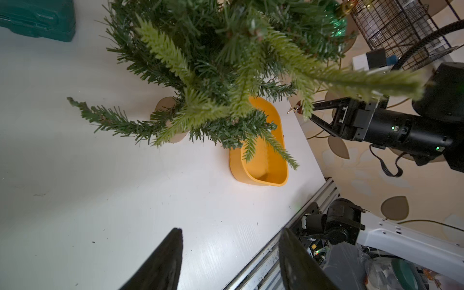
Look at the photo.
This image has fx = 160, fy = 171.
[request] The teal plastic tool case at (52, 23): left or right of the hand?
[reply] left
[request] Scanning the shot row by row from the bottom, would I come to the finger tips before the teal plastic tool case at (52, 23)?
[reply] yes
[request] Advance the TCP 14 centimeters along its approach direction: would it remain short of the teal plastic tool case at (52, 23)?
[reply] yes
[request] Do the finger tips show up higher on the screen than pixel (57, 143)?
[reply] no
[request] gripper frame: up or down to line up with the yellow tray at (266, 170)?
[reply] down
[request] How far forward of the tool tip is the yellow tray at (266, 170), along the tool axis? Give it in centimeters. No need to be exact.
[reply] 33 centimeters
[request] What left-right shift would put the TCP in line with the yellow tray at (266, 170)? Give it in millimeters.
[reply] right 104 millimeters
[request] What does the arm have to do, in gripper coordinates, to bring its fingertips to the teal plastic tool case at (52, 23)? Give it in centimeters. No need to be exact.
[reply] left 28 centimeters / up 13 centimeters / forward 24 centimeters
